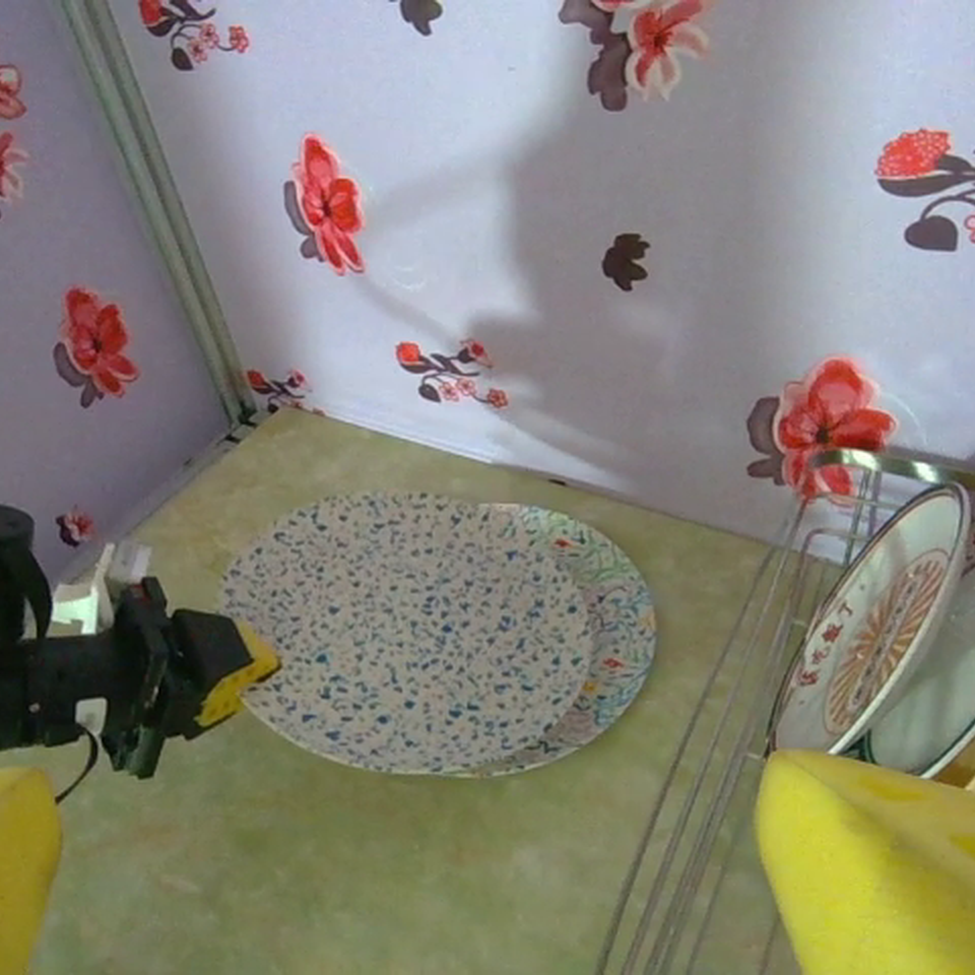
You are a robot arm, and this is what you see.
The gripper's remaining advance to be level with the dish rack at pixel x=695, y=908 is 9 inches.
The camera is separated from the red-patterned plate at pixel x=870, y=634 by 17 inches.
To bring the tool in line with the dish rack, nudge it right.
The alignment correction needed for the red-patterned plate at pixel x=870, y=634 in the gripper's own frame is 11 inches to the right and 7 inches down.
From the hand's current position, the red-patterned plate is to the right.
